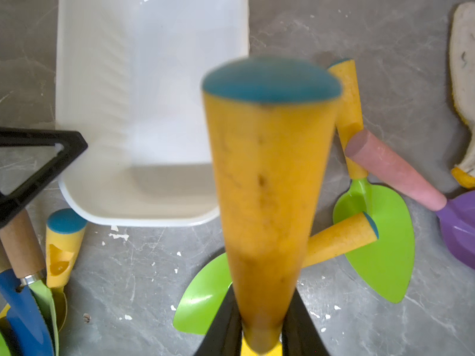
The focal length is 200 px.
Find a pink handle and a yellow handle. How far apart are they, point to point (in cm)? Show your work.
Pink handle: pixel (368, 151), depth ≈ 16.4 cm
Yellow handle: pixel (65, 224), depth ≈ 16.8 cm
Difference across the image ≈ 25.9 cm
Depth difference = 16.8 − 16.4 = 0.4 cm
Total distance = √(difference across the image² + depth difference²) = √(25.9² + 0.4²) = 25.9 cm
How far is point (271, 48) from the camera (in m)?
0.22
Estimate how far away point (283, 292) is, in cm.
6.2
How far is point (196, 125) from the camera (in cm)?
22.0
